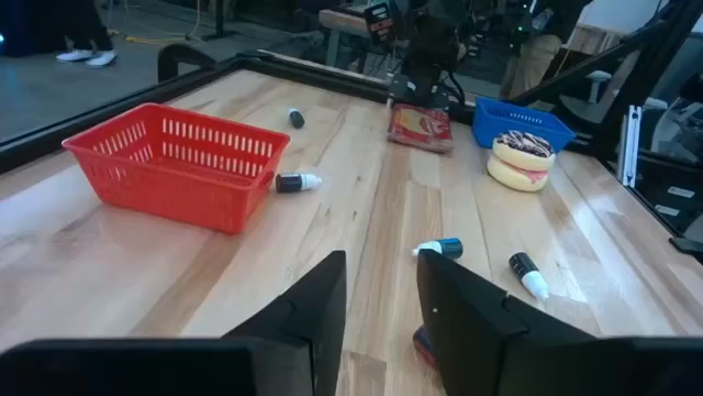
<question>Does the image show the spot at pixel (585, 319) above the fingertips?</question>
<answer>no</answer>
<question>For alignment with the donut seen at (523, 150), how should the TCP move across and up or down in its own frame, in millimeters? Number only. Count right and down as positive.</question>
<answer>(215, 42)</answer>
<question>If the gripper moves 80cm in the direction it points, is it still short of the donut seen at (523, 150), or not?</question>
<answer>no</answer>
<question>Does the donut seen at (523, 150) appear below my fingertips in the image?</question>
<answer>no</answer>
